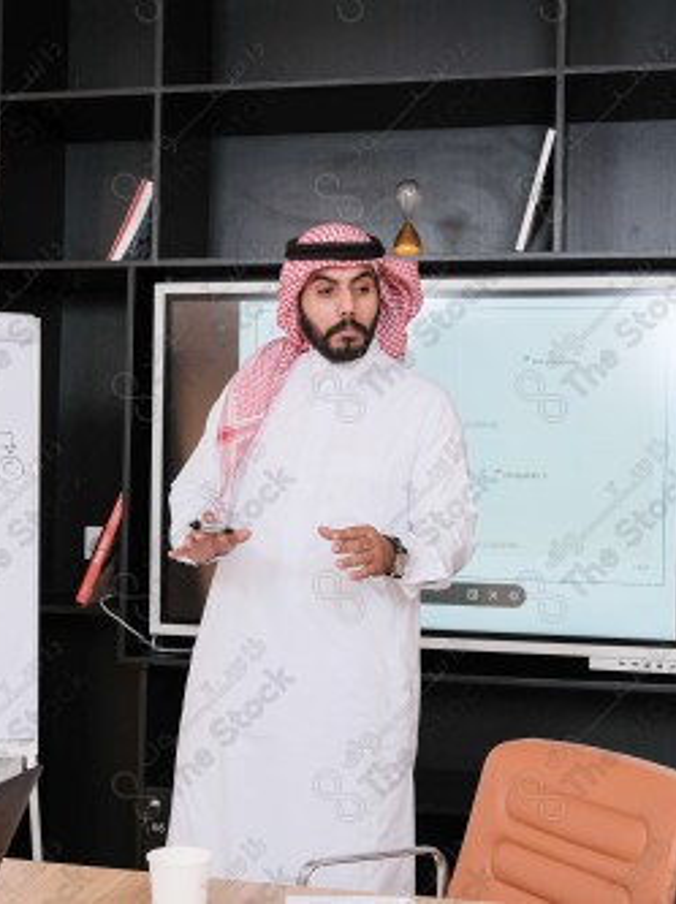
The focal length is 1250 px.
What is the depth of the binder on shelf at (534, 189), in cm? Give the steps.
Edge pixels: (553, 127), (520, 252)
Physical span ~ 33.7 cm
Apparent span = sqrt((553 - 520)**2 + (252 - 127)**2) = 129 px
Distance = focal length * physical span / apparent span = 1250 * 33.7 / 129 = 326.6 cm
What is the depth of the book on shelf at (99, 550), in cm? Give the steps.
Edge pixels: (123, 496), (79, 605)
Physical span ~ 31.3 cm
Apparent span = sqrt((123 - 79)**2 + (605 - 496)**2) = 118 px
Distance = focal length * physical span / apparent span = 1250 * 31.3 / 118 = 331.6 cm
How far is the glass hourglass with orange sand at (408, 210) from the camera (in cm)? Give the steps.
Edge pixels: (411, 179), (406, 258)
Physical span ~ 21.2 cm
Apparent span = sqrt((411 - 406)**2 + (258 - 179)**2) = 79 px
Distance = focal length * physical span / apparent span = 1250 * 21.2 / 79 = 335.4 cm
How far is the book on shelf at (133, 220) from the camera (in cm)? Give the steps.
Edge pixels: (153, 181), (116, 261)
Physical span ~ 24.1 cm
Apparent span = sqrt((153 - 116)**2 + (261 - 181)**2) = 88 px
Distance = focal length * physical span / apparent span = 1250 * 24.1 / 88 = 342.3 cm
